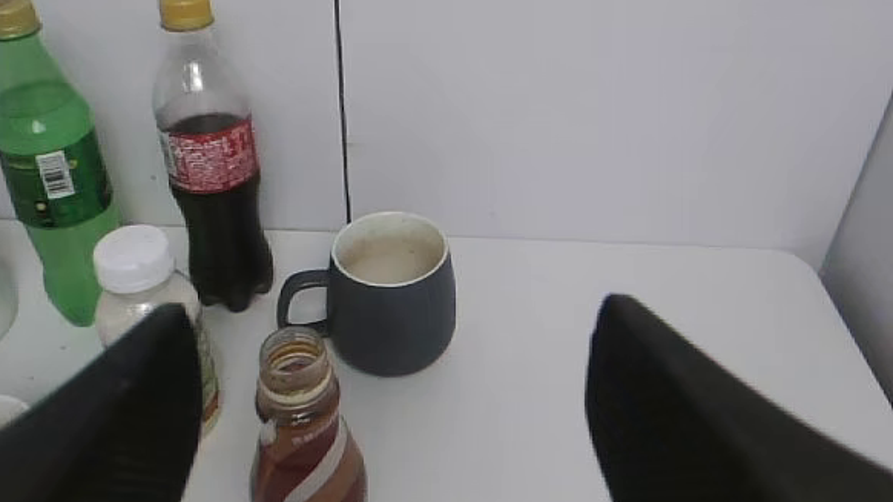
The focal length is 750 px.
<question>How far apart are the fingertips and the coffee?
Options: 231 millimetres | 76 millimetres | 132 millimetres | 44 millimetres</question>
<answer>231 millimetres</answer>
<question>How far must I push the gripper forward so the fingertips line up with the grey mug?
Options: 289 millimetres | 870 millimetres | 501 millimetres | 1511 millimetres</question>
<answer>289 millimetres</answer>
